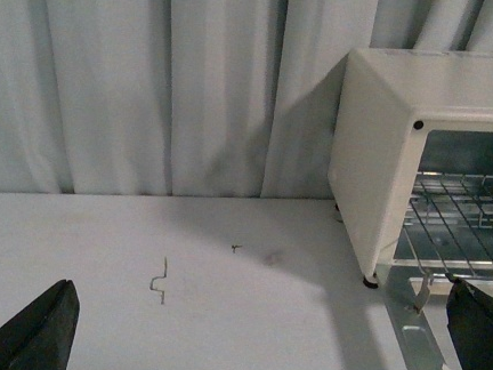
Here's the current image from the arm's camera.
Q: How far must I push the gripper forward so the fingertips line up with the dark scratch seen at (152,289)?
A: 27.7 cm
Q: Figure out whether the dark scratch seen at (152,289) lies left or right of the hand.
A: left
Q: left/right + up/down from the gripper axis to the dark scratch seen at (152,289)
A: left: 7.0 cm, down: 25.6 cm
